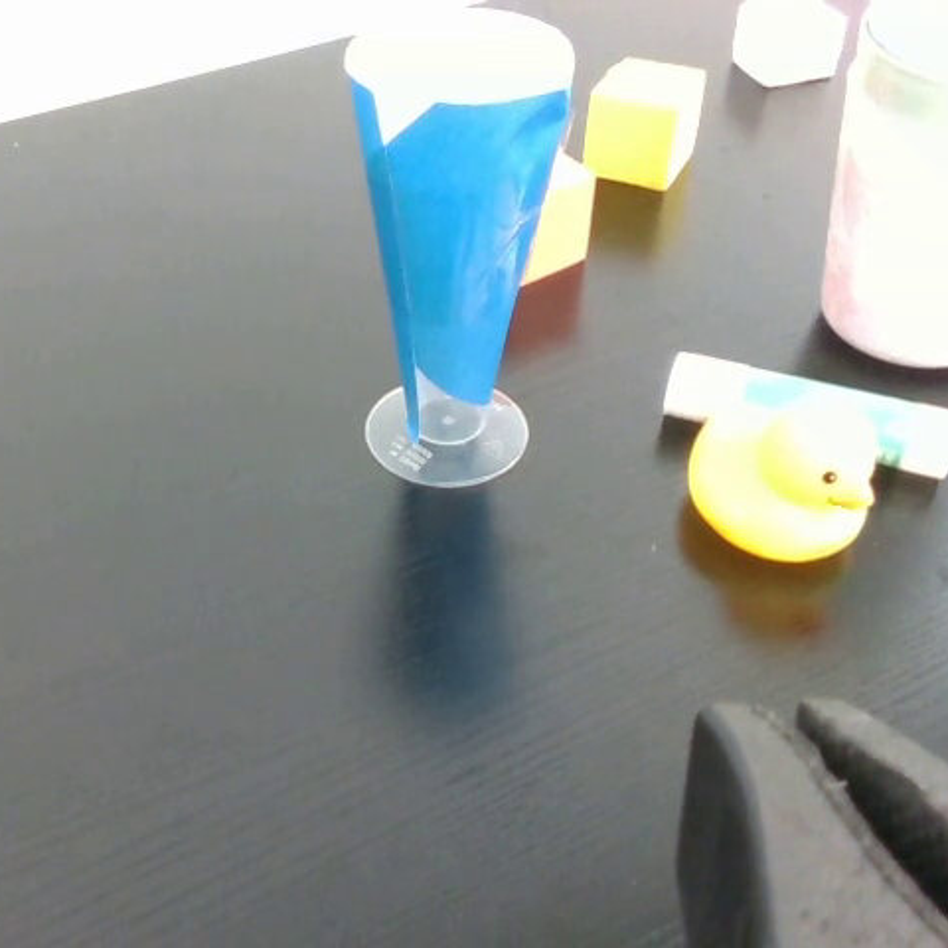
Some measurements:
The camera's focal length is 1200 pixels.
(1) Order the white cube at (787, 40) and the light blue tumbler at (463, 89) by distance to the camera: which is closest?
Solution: The light blue tumbler.
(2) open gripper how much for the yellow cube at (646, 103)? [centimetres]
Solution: 4.6 cm.
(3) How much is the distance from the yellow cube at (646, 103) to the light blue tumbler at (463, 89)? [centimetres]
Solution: 20.7 cm.
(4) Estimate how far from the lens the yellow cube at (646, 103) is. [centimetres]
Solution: 46.6 cm.
